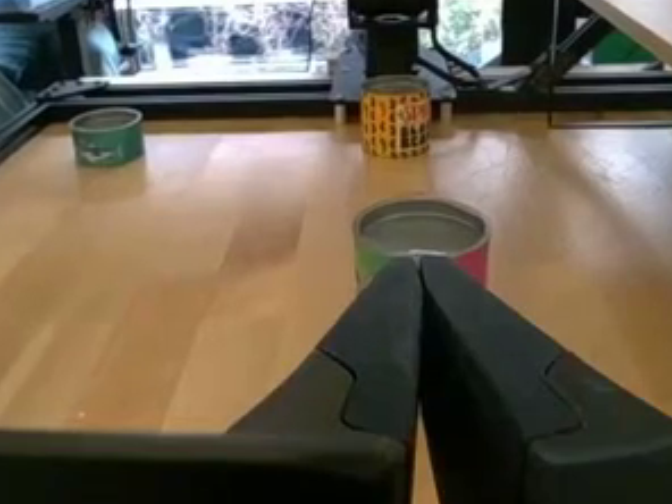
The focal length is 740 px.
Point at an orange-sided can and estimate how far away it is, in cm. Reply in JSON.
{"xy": [393, 94], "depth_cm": 63.8}
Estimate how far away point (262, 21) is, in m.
3.259
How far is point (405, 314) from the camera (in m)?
0.083
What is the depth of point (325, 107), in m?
0.766
